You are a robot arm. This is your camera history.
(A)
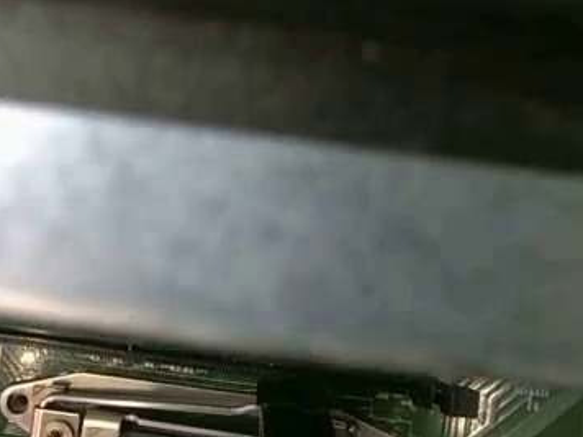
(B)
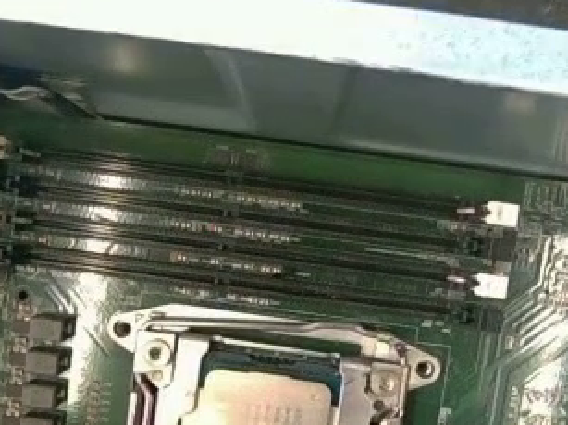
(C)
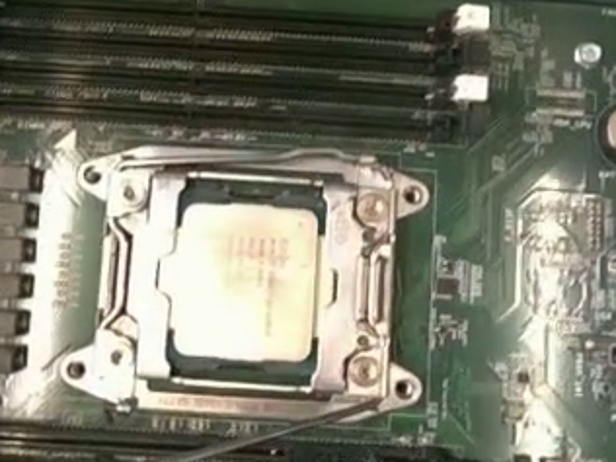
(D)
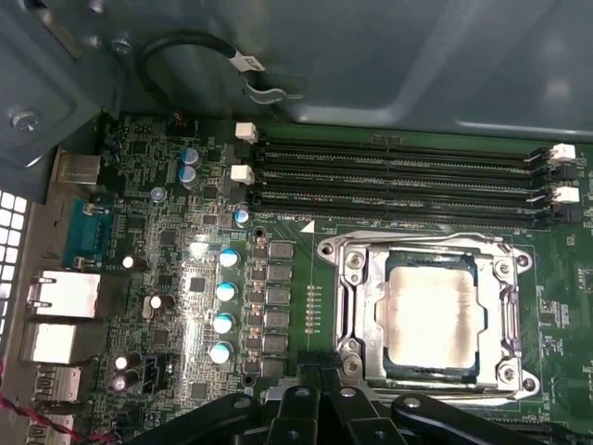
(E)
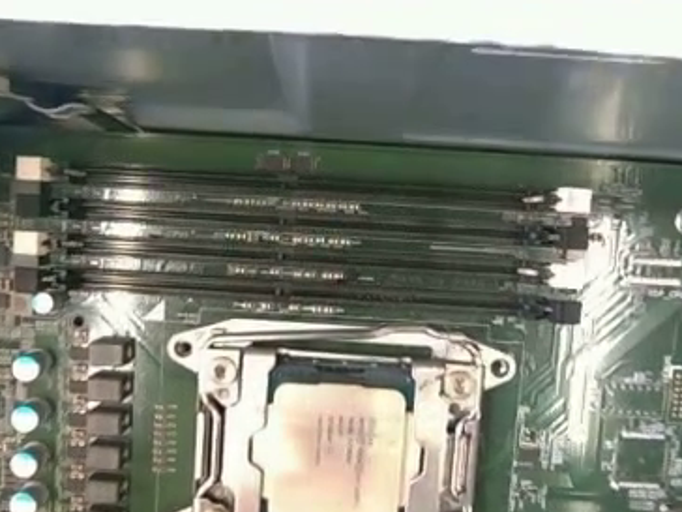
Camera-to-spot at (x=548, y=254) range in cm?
21.3
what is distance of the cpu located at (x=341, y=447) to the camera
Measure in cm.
21.5
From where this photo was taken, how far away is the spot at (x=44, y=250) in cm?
20.4
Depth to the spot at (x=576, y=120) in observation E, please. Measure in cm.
17.3
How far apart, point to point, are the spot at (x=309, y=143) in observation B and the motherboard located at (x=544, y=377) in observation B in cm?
10.4
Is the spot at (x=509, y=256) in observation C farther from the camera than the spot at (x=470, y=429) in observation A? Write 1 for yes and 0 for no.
1
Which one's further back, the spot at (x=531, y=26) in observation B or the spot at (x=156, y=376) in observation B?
spot at (x=156, y=376) in observation B
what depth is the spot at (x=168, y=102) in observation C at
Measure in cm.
22.9
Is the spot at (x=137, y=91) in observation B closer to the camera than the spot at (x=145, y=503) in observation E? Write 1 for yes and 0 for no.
1
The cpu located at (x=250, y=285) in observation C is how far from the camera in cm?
22.0
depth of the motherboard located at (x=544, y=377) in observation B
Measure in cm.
22.4
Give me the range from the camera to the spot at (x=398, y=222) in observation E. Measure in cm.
22.0
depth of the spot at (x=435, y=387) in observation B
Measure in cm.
22.5
